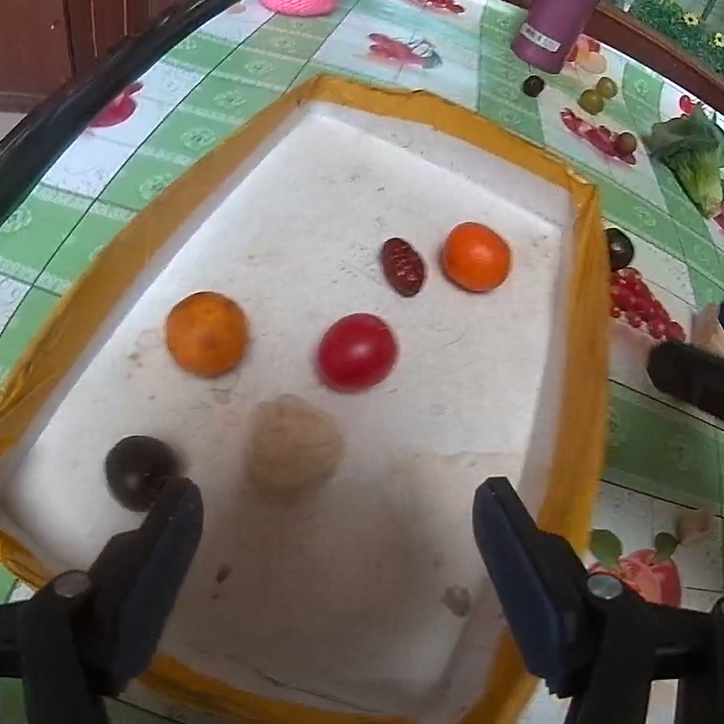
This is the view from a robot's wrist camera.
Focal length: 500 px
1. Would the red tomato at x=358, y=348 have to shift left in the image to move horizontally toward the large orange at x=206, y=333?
Yes.
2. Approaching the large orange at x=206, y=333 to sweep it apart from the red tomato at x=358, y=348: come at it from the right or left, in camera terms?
Right.
